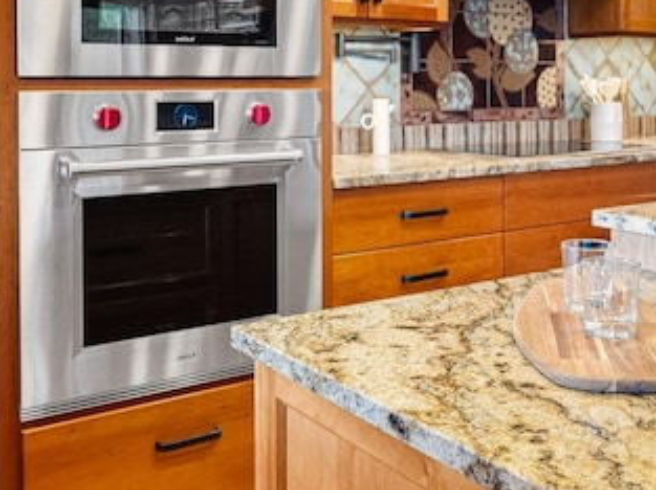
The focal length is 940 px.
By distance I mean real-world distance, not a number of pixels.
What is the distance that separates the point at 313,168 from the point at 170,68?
46 cm

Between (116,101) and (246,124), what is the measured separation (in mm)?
330

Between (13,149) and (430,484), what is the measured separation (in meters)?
1.47

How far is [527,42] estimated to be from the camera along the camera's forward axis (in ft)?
12.7

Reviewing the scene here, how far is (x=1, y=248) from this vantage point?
7.03 ft

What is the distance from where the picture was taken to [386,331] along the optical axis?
1262 millimetres

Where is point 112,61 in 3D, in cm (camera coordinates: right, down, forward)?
(-49, -42, 220)

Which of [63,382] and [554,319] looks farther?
[63,382]

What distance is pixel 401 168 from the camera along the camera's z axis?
2.84 m

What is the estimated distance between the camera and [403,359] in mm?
1138

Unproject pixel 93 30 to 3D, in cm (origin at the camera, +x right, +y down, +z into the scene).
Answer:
(-53, -49, 218)

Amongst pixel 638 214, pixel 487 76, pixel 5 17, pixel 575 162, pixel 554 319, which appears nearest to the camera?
pixel 554 319

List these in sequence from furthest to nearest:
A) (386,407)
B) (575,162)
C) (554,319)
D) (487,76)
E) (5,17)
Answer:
1. (487,76)
2. (575,162)
3. (5,17)
4. (554,319)
5. (386,407)

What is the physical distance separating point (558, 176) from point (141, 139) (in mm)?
1494

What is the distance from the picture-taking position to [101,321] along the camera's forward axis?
7.47 feet

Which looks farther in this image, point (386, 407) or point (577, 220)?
point (577, 220)

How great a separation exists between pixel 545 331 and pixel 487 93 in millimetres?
2729

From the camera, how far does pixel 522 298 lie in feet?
4.66

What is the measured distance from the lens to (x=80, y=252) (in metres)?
2.22

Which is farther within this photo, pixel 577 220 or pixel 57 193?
pixel 577 220

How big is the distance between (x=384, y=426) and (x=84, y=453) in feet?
4.77

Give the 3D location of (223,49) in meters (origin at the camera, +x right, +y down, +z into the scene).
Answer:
(-0.25, -0.48, 2.32)

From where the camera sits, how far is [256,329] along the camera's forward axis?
1.32 m
